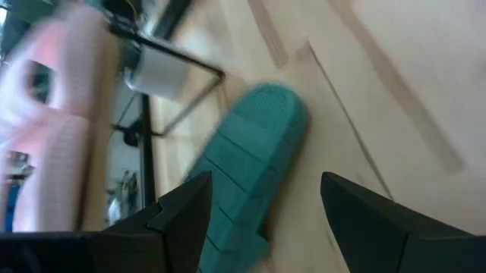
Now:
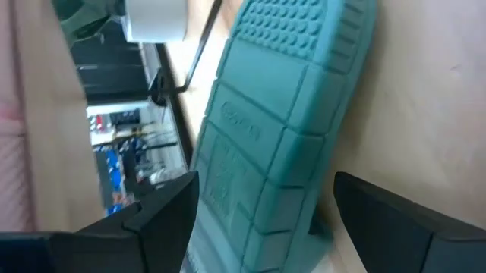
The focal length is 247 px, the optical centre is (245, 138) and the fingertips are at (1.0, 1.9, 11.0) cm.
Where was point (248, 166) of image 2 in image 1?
[232, 184]
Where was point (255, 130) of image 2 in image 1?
[239, 164]
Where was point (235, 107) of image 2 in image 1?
[228, 150]
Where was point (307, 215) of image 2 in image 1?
[259, 218]
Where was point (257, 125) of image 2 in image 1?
[241, 161]
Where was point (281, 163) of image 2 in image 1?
[254, 181]
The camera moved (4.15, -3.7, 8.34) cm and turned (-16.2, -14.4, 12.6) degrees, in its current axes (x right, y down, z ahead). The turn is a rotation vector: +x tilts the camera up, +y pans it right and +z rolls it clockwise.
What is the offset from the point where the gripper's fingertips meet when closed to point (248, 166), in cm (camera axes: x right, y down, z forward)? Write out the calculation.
In image 1: (232, 184)
Lens distortion: small
Corrected for the turn = (232, 184) rotated by (16.2, 14.4, -12.6) degrees = (297, 109)
Shift in y = 109 - 166 = -57 px
Pixels from centre = 109 - 138 = -29 px
Depth = (focal length * move down - pixels from centre * move ahead) / shift = (247 * (-3.7) - (-29) * 8.34) / (-57) = (-913.9 - (-241.86)) / (-57) = -672.04 / (-57) = 11.8 cm
Right of the camera = (x - centre x) * depth / focal length = (248 - 245) * 11.8 / 247 = 0.1 cm
Down from the camera = (y - centre y) * depth / focal length = (166 - 138) * 11.8 / 247 = 1.3 cm
Offset = (right, down, depth) - fingertips = (0.1, 1.3, 11.8) - (1.0, 1.9, 11.0) = (-0.9, -0.6, 0.8) cm
Between the fingers? maybe
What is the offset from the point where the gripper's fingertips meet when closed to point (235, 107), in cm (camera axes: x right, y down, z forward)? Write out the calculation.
In image 1: (228, 150)
Lens distortion: small
Corrected for the turn = (228, 150) rotated by (16.2, 14.4, -12.6) degrees = (286, 75)
Shift in x = 286 - 235 = 51 px
Pixels from centre = 286 - 245 = 41 px
Depth = (focal length * move right - pixels from centre * move ahead) / shift = (247 * 4.15 - 41 * 8.34) / 51 = (1025.05 - 341.94) / 51 = 683.11 / 51 = 13.4 cm
Right of the camera = (x - centre x) * depth / focal length = (235 - 245) * 13.4 / 247 = -0.5 cm
Down from the camera = (y - centre y) * depth / focal length = (107 - 138) * 13.4 / 247 = -1.7 cm
Offset = (right, down, depth) - fingertips = (-0.5, -1.7, 13.4) - (1.0, 1.9, 11.0) = (-1.5, -3.6, 2.4) cm
Between the fingers? no
